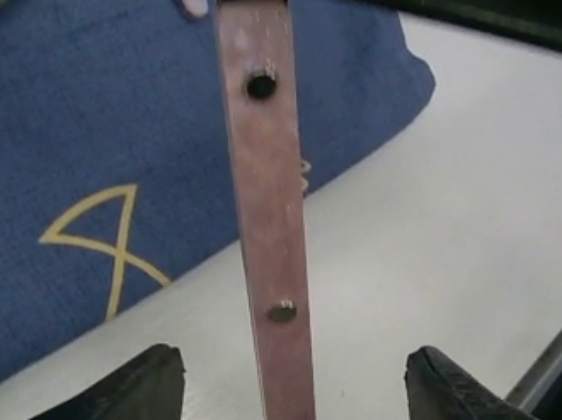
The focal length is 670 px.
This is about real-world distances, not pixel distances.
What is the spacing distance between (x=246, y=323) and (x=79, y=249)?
0.275ft

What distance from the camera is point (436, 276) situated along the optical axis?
0.397 meters

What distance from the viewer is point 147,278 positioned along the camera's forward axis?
28.2 centimetres

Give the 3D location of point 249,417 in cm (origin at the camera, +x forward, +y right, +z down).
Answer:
(29.5, -1.4, 9.4)

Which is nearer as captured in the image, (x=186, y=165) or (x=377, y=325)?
(x=186, y=165)

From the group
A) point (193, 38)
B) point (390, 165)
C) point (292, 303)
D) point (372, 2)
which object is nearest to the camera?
point (372, 2)

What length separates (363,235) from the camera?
0.368 meters

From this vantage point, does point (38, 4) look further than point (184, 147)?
No

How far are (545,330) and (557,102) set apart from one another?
195 mm

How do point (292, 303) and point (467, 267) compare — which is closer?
point (292, 303)

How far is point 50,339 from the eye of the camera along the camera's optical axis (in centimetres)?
25.1

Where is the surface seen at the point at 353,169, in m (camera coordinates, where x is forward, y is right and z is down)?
(0.378, 0.041, -0.022)

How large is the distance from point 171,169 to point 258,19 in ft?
0.670

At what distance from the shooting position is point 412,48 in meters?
0.439

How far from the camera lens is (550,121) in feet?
1.716

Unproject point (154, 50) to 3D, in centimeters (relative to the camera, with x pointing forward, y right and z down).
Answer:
(31.6, -5.7, -7.2)

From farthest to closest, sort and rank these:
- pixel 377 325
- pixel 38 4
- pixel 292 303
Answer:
pixel 377 325 → pixel 38 4 → pixel 292 303

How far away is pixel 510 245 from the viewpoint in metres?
0.449

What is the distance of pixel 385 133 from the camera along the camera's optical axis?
392 millimetres

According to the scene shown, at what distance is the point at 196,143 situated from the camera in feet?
1.036

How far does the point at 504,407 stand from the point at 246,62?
2.70 inches

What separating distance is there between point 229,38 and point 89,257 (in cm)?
18.2

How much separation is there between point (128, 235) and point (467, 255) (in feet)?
0.749
